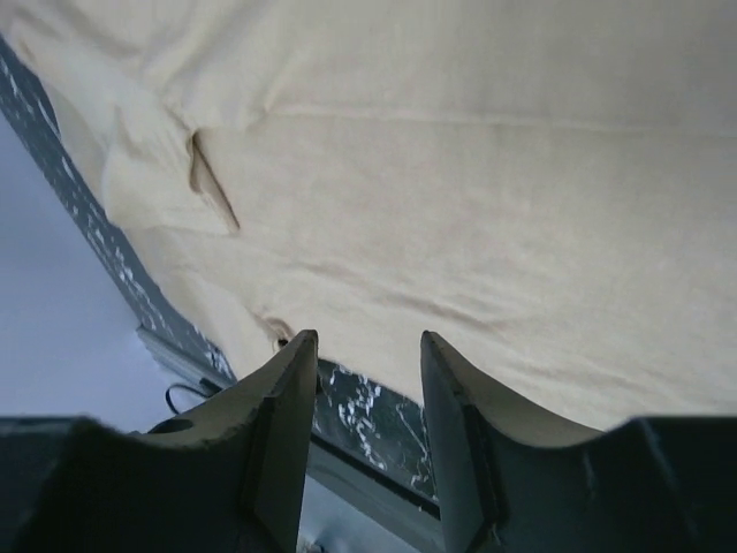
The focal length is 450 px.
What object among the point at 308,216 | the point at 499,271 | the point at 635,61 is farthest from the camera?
the point at 308,216

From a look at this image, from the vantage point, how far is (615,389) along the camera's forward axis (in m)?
0.219

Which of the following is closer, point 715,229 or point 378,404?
point 715,229

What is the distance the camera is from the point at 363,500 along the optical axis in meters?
0.571

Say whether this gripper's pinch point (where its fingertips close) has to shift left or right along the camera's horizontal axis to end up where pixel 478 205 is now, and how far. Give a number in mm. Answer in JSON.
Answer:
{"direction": "right", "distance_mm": 50}

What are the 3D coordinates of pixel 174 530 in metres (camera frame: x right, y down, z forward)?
(-0.022, 0.027, 0.049)

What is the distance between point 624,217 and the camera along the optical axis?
0.167m

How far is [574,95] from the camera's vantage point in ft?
0.504

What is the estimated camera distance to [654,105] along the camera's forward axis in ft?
0.464

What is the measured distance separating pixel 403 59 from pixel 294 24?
2.37 inches

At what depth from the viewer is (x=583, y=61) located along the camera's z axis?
14.6cm

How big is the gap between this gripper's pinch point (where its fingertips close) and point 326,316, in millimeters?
205

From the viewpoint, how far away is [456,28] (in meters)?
0.164

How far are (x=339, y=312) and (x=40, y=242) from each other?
0.578 meters

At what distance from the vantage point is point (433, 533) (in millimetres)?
486

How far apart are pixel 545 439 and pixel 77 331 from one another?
0.860 metres

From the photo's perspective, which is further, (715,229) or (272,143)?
(272,143)

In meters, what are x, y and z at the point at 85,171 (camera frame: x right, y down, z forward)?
(-0.298, -0.115, 0.463)

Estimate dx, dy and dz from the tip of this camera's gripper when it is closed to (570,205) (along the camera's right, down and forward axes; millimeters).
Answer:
(80, -49, 29)

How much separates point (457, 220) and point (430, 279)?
0.155 feet

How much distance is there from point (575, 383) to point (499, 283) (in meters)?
0.067

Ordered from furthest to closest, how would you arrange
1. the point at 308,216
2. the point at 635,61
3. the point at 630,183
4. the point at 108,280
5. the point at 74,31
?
the point at 108,280 → the point at 74,31 → the point at 308,216 → the point at 630,183 → the point at 635,61

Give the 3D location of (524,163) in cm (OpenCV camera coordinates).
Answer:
(6.0, -4.7, 17.9)

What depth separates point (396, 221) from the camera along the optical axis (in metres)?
0.243

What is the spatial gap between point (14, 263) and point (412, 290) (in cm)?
66.6

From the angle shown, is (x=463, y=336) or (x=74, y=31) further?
(x=74, y=31)

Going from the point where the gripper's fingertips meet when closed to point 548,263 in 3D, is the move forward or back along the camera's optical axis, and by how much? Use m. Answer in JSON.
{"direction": "forward", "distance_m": 0.051}
